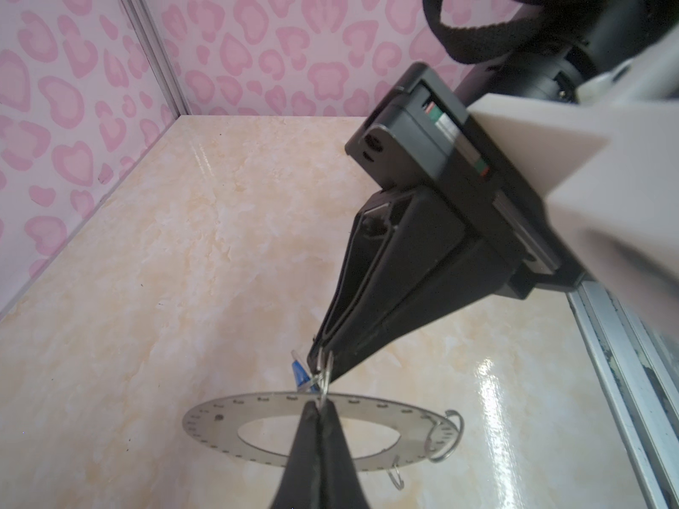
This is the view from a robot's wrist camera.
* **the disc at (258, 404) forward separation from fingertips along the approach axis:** 8 millimetres
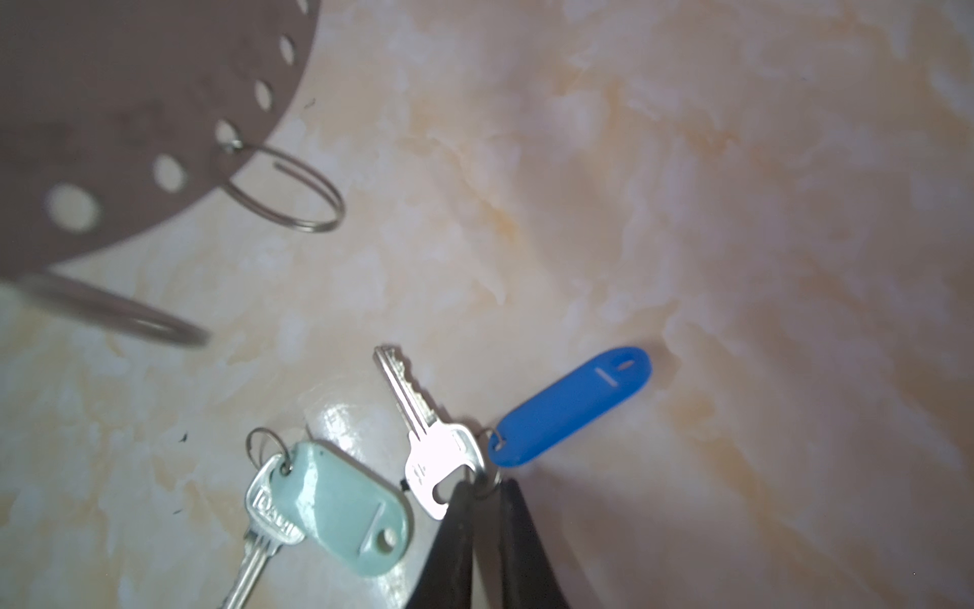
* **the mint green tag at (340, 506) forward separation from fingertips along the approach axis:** 6 millimetres
